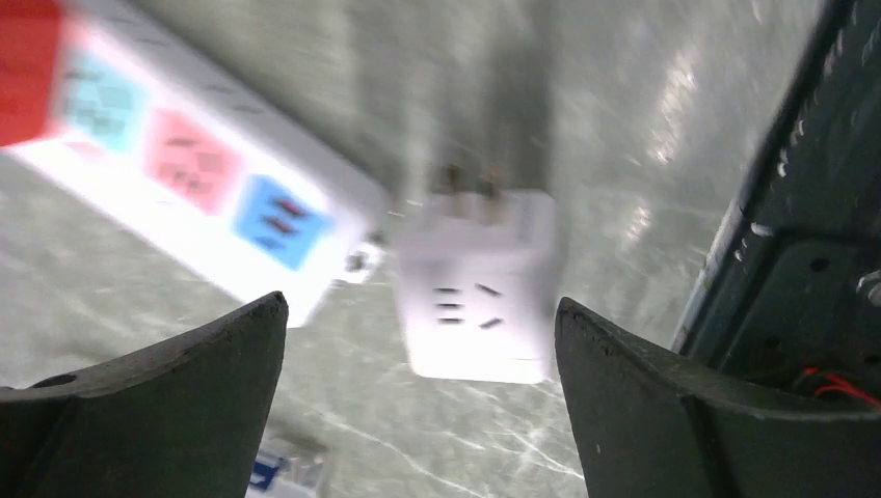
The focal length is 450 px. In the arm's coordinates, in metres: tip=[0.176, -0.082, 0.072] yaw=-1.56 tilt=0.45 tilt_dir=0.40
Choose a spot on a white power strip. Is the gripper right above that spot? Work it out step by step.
White power strip: pixel (169, 147)
Where the gripper would land: (425, 294)
Error right in the image ~ -0.110 m
Error up in the image ~ 0.039 m
Image right, in the arm's axes = (cos(yaw), sin(yaw)) = (cos(-1.56), sin(-1.56)) = (0.011, -1.000)
Image up, in the arm's axes = (-sin(yaw), cos(yaw)) = (1.000, 0.011)
Move = error right * image right + error up * image up = -0.110 * (0.011, -1.000) + 0.039 * (1.000, 0.011) = (0.038, 0.110) m
New position = tip + move = (0.176, -0.082) + (0.038, 0.110) = (0.214, 0.028) m
Length of the move = sqrt(0.038**2 + 0.110**2) = 0.116 m
Lined up (within 0.02 m)? 0.116 >= 0.02, so no
